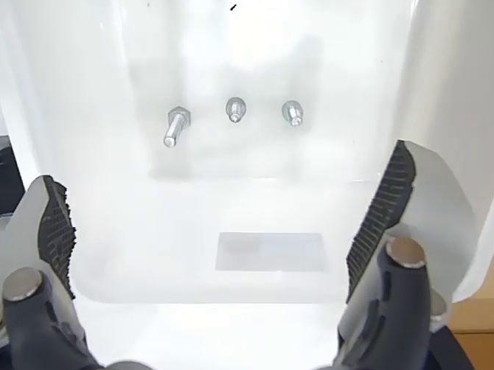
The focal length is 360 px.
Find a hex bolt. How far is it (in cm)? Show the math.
Location: (179, 117)
Edge pixels: (174, 146), (181, 108)
Apparent size = sqrt((181 - 174)**2 + (146 - 108)**2) = 39 px
Actual size ~ 2.5 cm
Depth = focal length * actual size / apparent size = 360 * 2.5 / 39 = 23.1 cm
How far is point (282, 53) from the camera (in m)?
0.210
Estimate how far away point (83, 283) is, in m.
0.173
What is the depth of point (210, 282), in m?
0.184
